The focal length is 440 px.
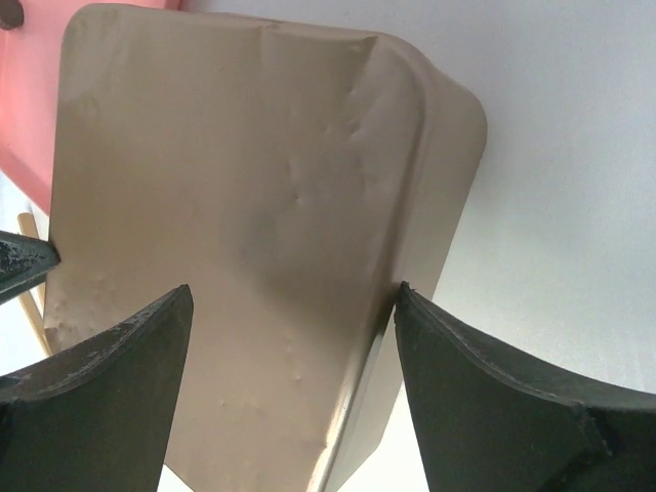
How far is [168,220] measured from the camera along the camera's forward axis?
17.8cm

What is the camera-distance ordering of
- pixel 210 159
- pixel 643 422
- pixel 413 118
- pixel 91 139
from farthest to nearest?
pixel 91 139 > pixel 210 159 > pixel 413 118 > pixel 643 422

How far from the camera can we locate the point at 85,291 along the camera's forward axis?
0.214 metres

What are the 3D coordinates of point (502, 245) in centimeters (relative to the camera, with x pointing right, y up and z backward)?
(6.8, 0.0, -17.8)

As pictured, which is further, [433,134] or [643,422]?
[433,134]

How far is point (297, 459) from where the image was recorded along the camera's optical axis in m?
0.154

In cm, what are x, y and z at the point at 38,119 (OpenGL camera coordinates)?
(-24.7, 10.8, -35.7)

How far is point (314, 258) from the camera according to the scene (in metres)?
0.144

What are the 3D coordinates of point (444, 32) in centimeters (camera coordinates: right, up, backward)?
(4.6, 8.6, -18.0)

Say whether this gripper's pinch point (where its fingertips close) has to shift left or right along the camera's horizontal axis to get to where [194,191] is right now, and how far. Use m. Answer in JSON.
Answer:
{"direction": "left", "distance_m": 0.040}

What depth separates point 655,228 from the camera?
0.500 feet

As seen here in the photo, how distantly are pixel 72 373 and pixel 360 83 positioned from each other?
0.347ft

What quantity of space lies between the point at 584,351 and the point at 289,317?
4.27 inches

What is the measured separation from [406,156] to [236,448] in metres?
0.126

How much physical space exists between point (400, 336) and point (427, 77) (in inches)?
3.06

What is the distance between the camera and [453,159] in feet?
0.491

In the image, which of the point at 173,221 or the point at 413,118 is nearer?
the point at 413,118

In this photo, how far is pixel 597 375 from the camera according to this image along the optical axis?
0.165m

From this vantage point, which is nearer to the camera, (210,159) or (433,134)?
(433,134)

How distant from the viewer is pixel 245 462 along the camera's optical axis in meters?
0.167

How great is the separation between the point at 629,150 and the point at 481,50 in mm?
64

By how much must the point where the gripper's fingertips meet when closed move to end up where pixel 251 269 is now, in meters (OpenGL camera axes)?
(-0.015, 0.009, -0.008)

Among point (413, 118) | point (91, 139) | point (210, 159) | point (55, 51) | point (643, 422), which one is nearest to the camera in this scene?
point (643, 422)

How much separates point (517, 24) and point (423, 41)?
3.5 cm

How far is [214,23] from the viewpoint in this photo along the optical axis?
0.517 ft

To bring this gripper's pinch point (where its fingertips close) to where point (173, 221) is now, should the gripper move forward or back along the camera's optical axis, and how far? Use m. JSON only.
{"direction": "forward", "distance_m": 0.027}

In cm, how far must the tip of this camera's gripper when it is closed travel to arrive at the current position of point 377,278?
3.1
